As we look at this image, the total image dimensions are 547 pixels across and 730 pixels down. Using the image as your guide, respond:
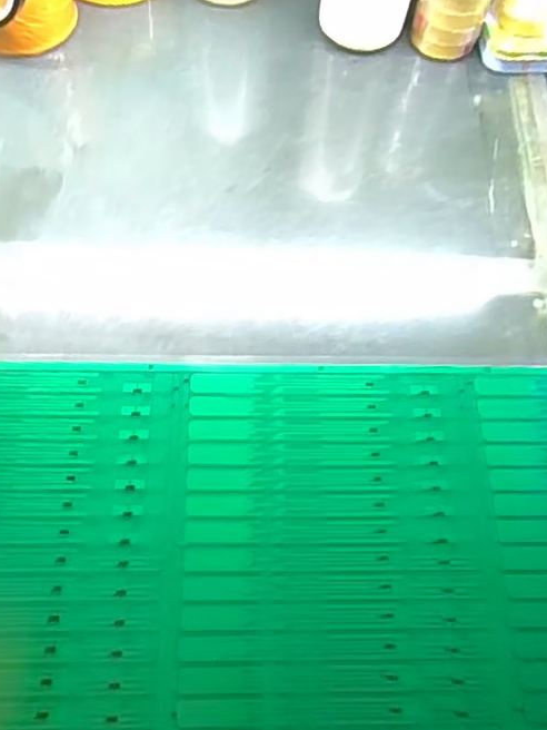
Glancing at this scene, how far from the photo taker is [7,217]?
426mm

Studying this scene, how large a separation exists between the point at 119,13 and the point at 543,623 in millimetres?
509

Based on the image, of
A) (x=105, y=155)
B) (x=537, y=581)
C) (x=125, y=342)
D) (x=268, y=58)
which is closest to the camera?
(x=537, y=581)

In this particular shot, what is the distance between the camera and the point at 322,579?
1.121 ft

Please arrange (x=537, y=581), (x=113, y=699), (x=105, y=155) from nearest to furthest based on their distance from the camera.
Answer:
1. (x=113, y=699)
2. (x=537, y=581)
3. (x=105, y=155)

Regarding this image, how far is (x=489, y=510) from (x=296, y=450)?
0.358 feet

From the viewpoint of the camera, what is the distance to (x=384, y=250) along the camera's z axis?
0.42 m

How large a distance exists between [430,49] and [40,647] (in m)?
0.48

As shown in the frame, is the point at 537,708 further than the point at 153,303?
No

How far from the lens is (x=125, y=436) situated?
1.191 ft

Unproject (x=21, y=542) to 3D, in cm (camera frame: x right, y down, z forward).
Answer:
(-13.1, 9.2, 33.9)

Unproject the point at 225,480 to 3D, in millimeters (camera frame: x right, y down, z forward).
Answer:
(-26, 63, 358)

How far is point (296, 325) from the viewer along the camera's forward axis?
40.1cm

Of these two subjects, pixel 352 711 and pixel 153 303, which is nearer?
pixel 352 711

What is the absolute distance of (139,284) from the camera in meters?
0.41

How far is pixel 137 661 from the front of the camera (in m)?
0.32

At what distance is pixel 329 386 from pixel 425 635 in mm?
141

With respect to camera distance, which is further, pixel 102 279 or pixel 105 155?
pixel 105 155

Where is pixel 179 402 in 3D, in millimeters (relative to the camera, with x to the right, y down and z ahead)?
(-54, 21, 374)

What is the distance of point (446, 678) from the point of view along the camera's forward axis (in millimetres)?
325

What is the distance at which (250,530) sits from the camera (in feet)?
1.14

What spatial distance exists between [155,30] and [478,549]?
0.43 meters

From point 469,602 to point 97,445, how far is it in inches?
8.38
